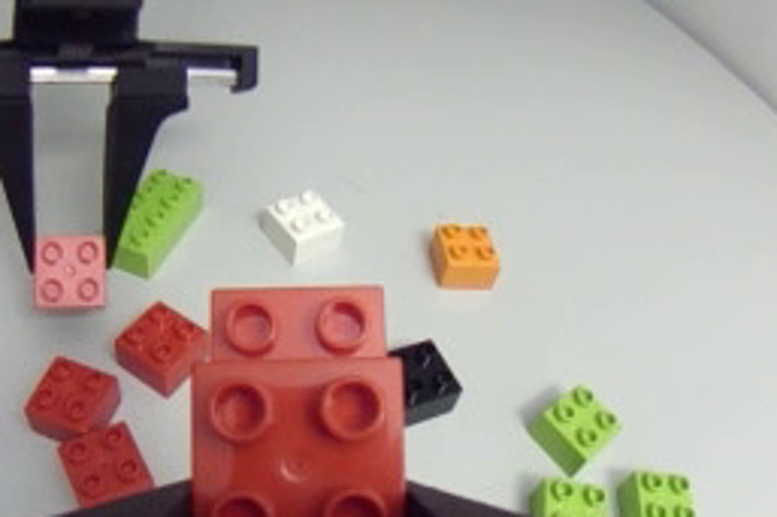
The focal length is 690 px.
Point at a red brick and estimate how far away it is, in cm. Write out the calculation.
Location: (164, 340)
Endpoints: (136, 377), (187, 317)
Size in the image = √((187 − 136)² + (377 − 317)²) = 79 px
True size ≈ 3.6 cm
Depth = focal length × true size / size in the image = 690 × 3.6 / 79 = 31.4 cm
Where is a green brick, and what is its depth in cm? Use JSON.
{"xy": [164, 210], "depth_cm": 35.7}
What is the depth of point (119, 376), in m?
0.31
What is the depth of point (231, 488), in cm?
10.1
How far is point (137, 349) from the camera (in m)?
0.30
